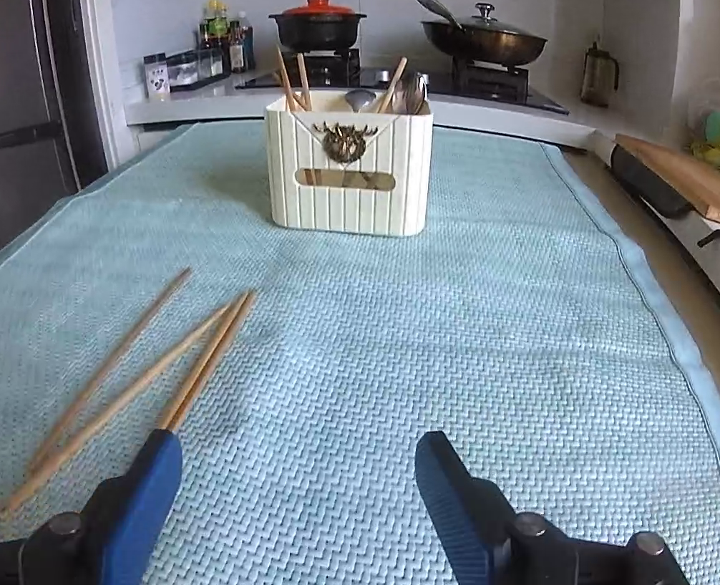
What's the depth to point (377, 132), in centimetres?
38.2 cm
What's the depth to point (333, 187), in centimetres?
41.9 cm
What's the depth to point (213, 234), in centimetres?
44.1 cm
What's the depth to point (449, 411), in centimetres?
26.2 cm
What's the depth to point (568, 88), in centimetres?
119.4 cm
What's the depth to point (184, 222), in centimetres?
46.3 cm
